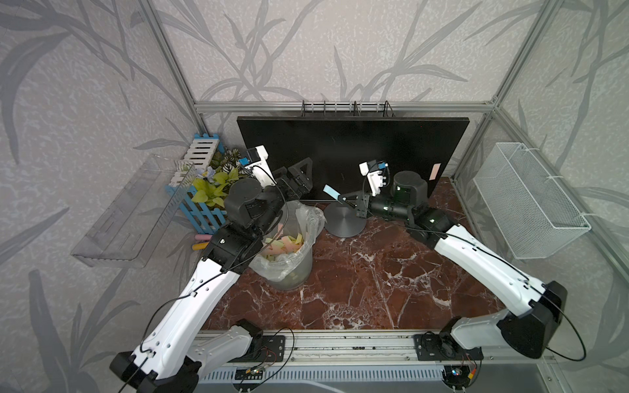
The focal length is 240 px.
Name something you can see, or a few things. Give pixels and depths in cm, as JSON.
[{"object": "white wire mesh basket", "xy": [537, 218], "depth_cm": 64.5}, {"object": "blue white picket planter", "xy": [200, 153], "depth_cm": 95.7}, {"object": "black wire rack behind monitor", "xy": [306, 107], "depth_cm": 95.8}, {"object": "small circuit board", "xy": [249, 374], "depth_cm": 71.3}, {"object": "clear plastic tray", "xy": [130, 230], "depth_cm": 69.3}]
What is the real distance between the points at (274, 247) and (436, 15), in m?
0.94
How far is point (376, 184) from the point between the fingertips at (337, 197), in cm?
11.3
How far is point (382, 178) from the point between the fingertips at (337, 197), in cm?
13.0
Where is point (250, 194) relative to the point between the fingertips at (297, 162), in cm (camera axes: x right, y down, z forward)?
-5.8, 8.2, -18.1
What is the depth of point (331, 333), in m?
0.80
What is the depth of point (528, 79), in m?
0.83
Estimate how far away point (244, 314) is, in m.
0.82
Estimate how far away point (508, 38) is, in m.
0.80
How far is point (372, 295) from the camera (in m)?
0.86
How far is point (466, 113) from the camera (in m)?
1.01
